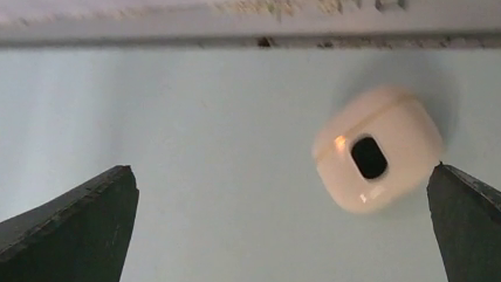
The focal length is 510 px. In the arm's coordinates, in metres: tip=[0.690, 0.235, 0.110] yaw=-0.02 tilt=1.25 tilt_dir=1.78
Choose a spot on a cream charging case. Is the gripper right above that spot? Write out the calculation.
Cream charging case: at (377, 143)
Going straight down, the gripper lands at: (389, 204)
Gap right in the picture: about -0.001 m
Gap up in the picture: about 0.025 m
Picture right, in the arm's axes = (cos(yaw), sin(yaw)) = (cos(-0.02), sin(-0.02)) = (1.000, -0.020)
Picture up, in the arm's axes = (-sin(yaw), cos(yaw)) = (0.020, 1.000)
Move = gap right * picture right + gap up * picture up = -0.001 * (1.000, -0.020) + 0.025 * (0.020, 1.000) = (-0.001, 0.025) m
Target = tip + move = (0.690, 0.235) + (-0.001, 0.025) = (0.689, 0.260) m
Distance to move = sqrt((-0.001)^2 + 0.025^2) = 0.025 m
Lined up (within 0.02 m)? 0.025 >= 0.02, so no
